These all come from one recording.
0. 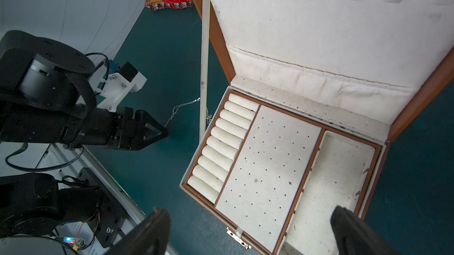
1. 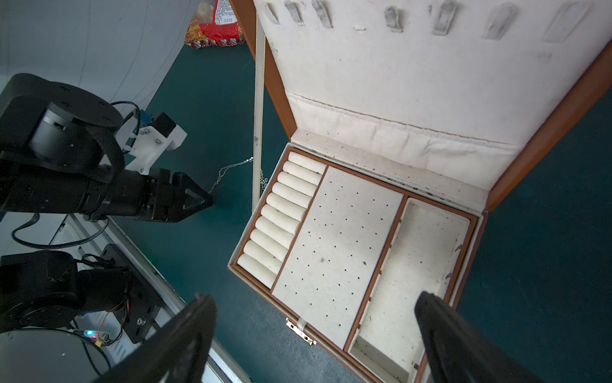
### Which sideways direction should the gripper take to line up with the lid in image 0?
right

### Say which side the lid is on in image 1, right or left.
right

